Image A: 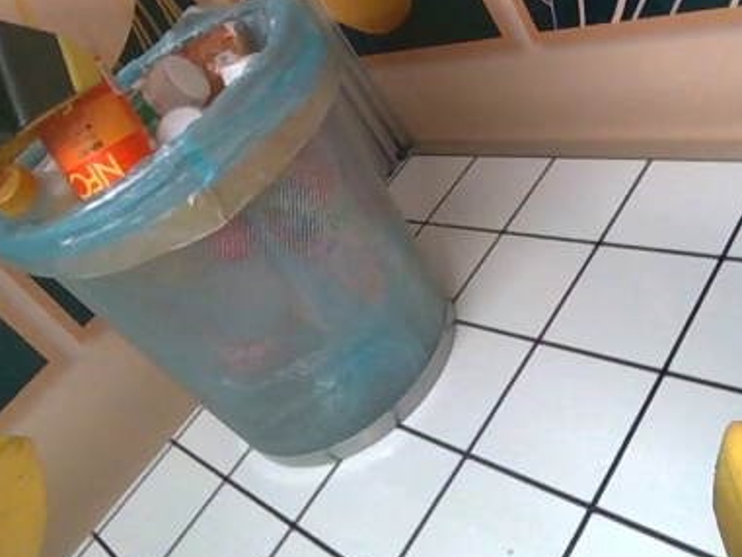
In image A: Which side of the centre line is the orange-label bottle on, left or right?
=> Left
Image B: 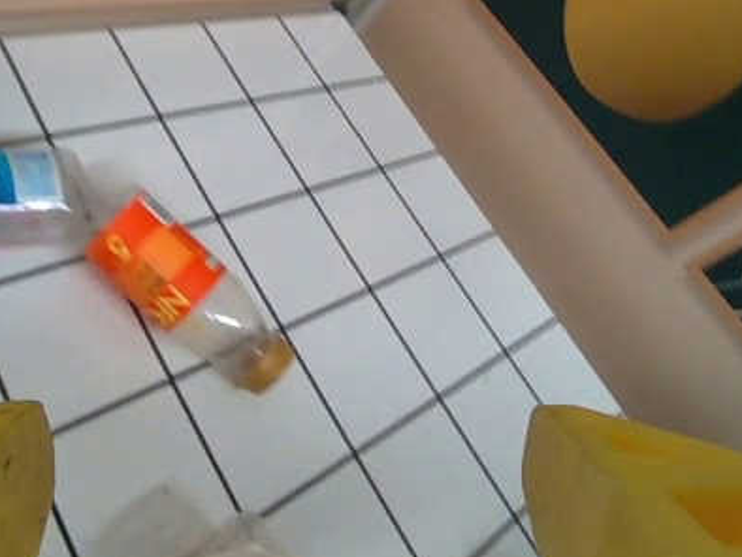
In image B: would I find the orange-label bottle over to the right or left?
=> Left
